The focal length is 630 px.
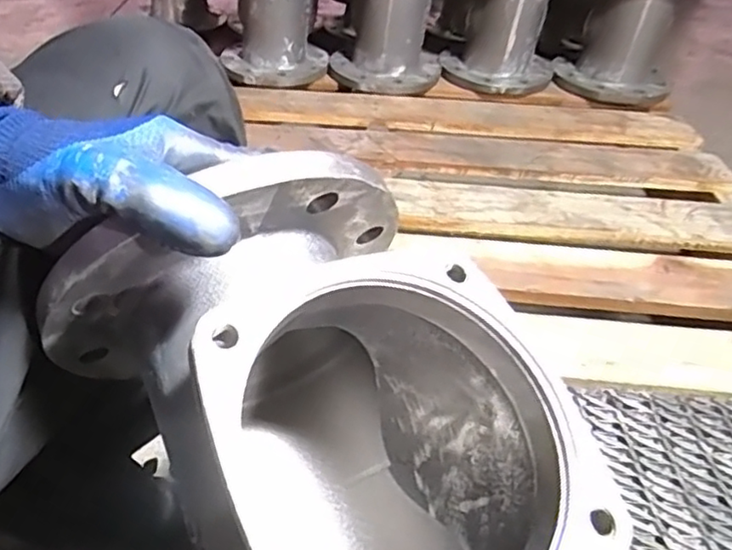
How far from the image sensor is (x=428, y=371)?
34.2cm

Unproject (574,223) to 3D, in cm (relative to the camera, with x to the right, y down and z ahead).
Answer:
(27.8, -7.2, 93.4)

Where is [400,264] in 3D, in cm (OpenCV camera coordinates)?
(1.3, -0.5, 29.8)

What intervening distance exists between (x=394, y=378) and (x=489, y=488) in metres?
0.073

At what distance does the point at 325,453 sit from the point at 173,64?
0.807 ft

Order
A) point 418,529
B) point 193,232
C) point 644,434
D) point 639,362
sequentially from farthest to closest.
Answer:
point 639,362
point 644,434
point 418,529
point 193,232

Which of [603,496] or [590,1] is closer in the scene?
[603,496]

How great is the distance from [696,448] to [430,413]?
0.323 metres

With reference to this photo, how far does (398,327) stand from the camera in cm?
32.6

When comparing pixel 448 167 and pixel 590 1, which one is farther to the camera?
pixel 590 1

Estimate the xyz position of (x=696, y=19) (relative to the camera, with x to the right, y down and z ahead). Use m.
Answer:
(0.926, -0.737, 1.989)

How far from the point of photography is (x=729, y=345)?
0.764 meters

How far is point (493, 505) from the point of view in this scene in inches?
12.56

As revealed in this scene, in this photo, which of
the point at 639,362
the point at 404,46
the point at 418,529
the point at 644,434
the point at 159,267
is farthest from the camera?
the point at 404,46

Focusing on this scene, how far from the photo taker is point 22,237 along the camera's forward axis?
11.29 inches

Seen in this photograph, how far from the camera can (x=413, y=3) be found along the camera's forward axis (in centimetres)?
113.5

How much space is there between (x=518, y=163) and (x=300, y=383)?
759 millimetres

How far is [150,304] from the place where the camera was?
0.314m

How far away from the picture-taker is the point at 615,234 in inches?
36.65

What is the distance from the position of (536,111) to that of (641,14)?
24.2cm

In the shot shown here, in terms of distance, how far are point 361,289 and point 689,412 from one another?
420 millimetres

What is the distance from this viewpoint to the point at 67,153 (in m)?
0.255

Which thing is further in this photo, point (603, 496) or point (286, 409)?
point (286, 409)
